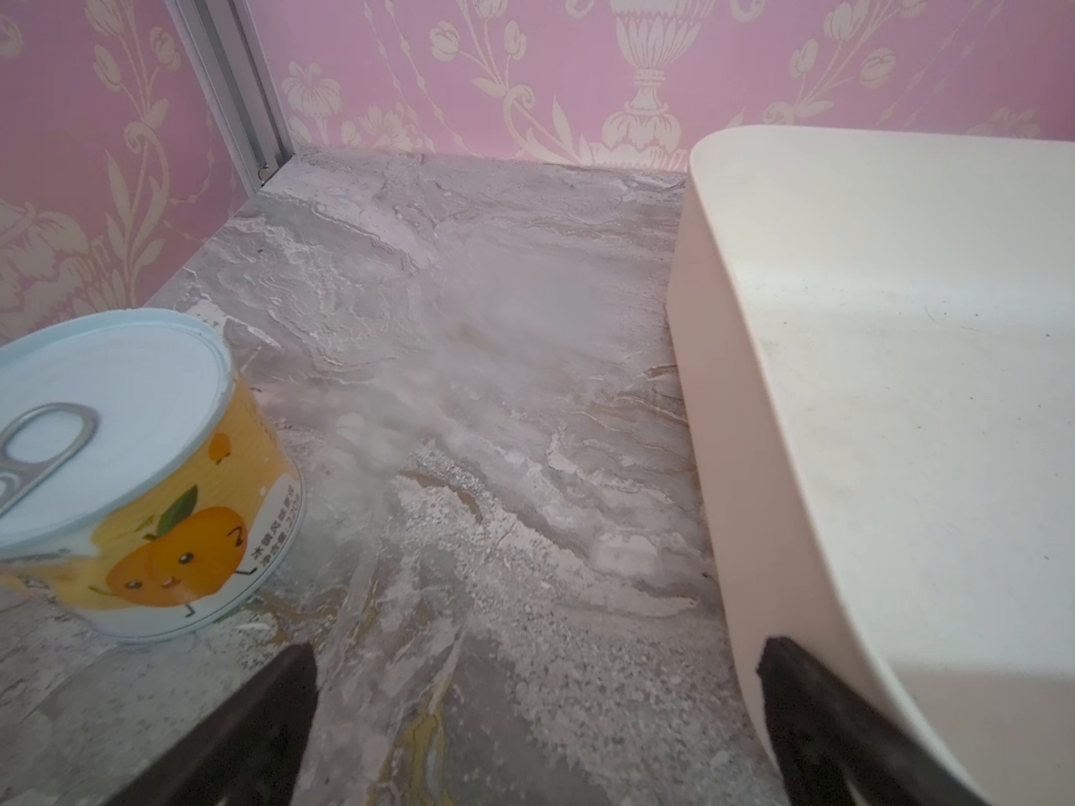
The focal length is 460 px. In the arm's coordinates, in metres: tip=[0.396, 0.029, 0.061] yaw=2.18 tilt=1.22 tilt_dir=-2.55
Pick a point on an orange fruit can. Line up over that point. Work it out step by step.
Orange fruit can: pixel (104, 481)
Going straight down, the gripper lands at: (533, 716)
Offset right in the picture ~ -0.104 m
Offset up in the picture ~ 0.034 m
Picture right, in the arm's axes = (cos(yaw), sin(yaw)) = (cos(2.18), sin(2.18)) = (-0.572, 0.820)
Picture up, in the arm's axes = (-sin(yaw), cos(yaw)) = (-0.820, -0.572)
Move = offset right * picture right + offset up * picture up = -0.104 * (-0.572, 0.820) + 0.034 * (-0.820, -0.572) = (0.032, -0.105) m
Goal = tip + move = (0.396, 0.029) + (0.032, -0.105) = (0.428, -0.076) m
Length of the move = sqrt(0.032**2 + (-0.105)**2) = 0.110 m
Lined up before moving (within 0.02 m)? 0.110 >= 0.02, so no
